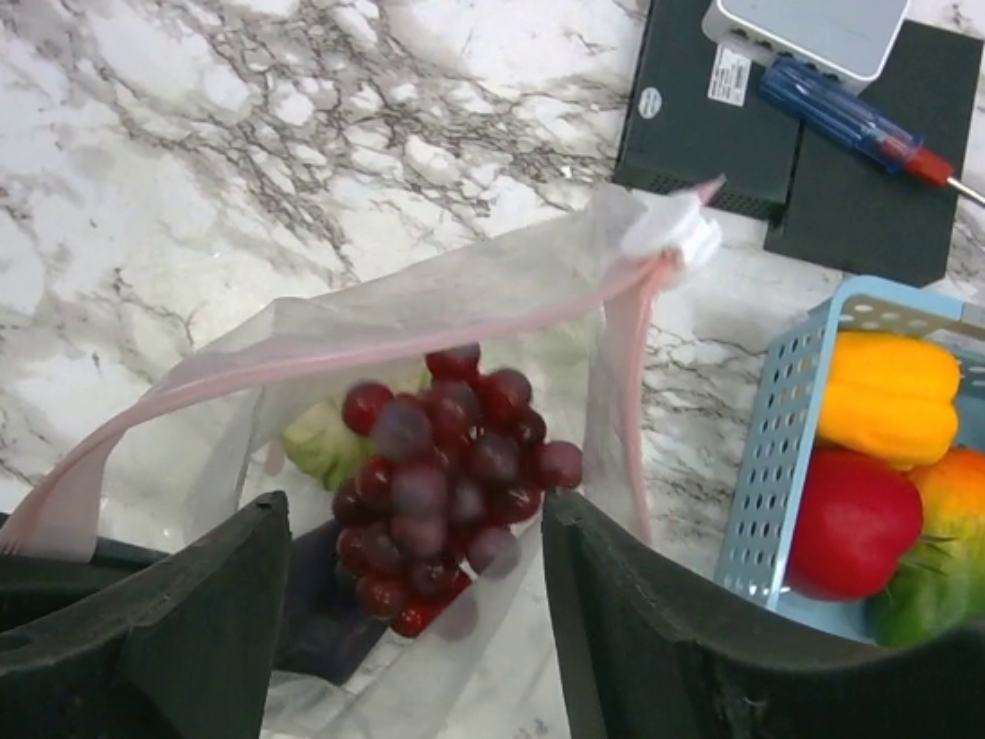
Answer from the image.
**The gripper needs to line up with the bag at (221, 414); what side-to-side move does that take, in millimetres? Leave out the unit. Use signs: + is left.**
+123

**Which sits nearest the claw tips: the screwdriver or the yellow pepper at (894, 385)?**
yellow pepper

**the depth at the bag, in millimetres? Leave out the unit.**
409

